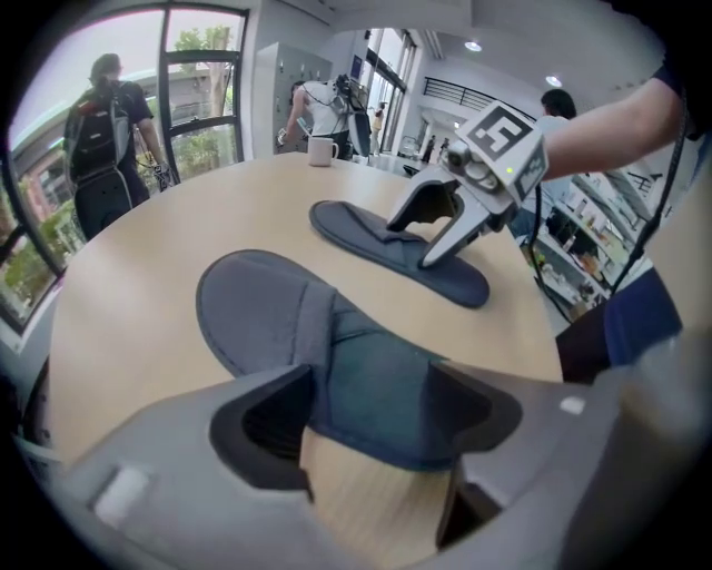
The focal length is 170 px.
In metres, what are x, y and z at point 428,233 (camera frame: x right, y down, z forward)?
(0.113, -0.080, 0.262)

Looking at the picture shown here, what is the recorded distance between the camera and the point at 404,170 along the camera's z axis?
298.4 cm

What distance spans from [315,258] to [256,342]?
0.352 feet

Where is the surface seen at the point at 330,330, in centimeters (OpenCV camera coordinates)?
(-1.9, 3.1, 10.3)

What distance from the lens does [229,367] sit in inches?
3.22

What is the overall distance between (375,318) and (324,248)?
0.337ft

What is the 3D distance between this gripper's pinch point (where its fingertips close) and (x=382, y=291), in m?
0.067

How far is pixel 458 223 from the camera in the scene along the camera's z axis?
0.147 metres

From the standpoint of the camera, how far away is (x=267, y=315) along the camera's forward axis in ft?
0.324

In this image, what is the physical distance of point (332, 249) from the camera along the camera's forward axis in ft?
0.623

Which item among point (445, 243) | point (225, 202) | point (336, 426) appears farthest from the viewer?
point (225, 202)

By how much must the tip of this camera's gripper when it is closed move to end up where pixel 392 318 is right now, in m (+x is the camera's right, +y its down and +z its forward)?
(0.019, -0.021, 0.030)

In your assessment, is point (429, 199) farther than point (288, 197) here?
No

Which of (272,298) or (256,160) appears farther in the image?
(256,160)

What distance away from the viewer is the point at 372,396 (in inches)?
3.24

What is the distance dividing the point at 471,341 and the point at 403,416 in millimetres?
100

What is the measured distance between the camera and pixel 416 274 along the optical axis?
17.8 centimetres

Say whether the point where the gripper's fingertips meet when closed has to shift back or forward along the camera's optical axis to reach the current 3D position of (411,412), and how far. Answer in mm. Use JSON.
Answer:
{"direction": "back", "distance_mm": 32}

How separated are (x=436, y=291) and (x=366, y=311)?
8.3 cm

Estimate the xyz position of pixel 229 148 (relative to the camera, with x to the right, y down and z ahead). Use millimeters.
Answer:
(-1681, -1700, 1463)

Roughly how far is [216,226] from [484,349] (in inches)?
14.36

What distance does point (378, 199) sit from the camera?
328 millimetres

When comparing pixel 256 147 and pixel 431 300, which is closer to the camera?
pixel 431 300

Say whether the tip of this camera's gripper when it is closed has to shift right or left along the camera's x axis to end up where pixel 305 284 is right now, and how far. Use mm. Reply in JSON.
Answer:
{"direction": "left", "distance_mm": 48}

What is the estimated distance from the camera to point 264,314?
0.099 m

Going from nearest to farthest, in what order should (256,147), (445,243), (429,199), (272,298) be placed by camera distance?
(272,298) → (445,243) → (429,199) → (256,147)

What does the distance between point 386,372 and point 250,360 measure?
0.268 feet
